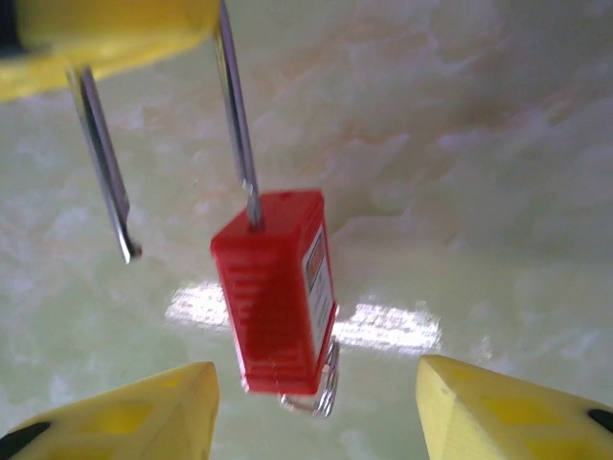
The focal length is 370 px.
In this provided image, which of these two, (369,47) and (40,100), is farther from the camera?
(40,100)

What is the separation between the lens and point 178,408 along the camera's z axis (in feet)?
0.23

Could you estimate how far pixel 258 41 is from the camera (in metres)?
0.13

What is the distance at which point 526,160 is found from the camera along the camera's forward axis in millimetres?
123

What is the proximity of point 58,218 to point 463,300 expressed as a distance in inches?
7.02

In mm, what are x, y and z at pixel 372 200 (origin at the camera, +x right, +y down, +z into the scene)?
(23, -11, 137)

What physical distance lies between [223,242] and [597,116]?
121 millimetres

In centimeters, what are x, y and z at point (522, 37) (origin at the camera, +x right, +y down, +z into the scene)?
(6.7, -6.1, 11.6)

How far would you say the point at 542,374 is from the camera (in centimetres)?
13.8

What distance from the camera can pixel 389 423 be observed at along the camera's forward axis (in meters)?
0.16

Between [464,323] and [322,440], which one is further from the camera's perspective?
[322,440]

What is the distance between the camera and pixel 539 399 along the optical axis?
6.8cm

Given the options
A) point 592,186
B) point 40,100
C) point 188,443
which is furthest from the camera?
point 40,100

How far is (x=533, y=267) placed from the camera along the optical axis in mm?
130

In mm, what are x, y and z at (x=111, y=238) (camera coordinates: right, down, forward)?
(-89, 3, 166)

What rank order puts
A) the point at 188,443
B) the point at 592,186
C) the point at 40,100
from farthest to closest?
the point at 40,100, the point at 592,186, the point at 188,443

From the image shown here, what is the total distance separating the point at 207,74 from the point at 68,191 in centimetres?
8.5

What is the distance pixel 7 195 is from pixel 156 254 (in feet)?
0.27

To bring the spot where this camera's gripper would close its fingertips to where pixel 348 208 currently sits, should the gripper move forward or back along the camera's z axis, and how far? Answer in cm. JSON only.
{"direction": "forward", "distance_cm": 4.7}

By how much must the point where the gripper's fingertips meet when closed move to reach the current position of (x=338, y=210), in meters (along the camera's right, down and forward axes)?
(0.009, -0.044, 0.048)

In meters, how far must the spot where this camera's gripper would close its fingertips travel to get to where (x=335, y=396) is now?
0.07

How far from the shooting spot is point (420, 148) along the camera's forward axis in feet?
0.43

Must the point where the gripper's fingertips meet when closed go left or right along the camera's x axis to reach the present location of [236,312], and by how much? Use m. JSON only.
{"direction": "left", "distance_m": 0.019}

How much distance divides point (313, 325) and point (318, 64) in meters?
0.09

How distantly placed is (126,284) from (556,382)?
18.1cm

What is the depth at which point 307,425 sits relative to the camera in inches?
6.52

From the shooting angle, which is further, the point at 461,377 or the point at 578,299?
the point at 578,299
